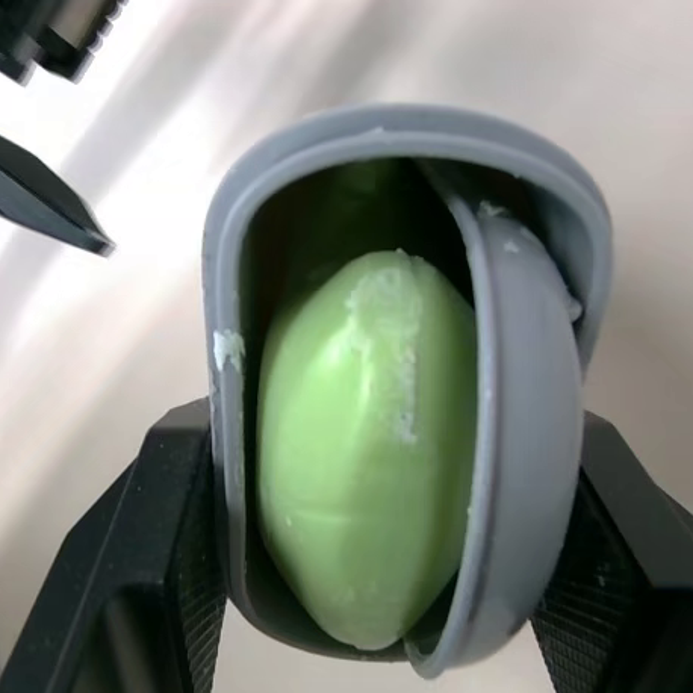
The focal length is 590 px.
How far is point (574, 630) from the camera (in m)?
0.065
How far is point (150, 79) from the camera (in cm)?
29.8
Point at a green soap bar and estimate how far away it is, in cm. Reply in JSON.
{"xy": [368, 386], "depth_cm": 5.5}
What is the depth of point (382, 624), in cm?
6.4
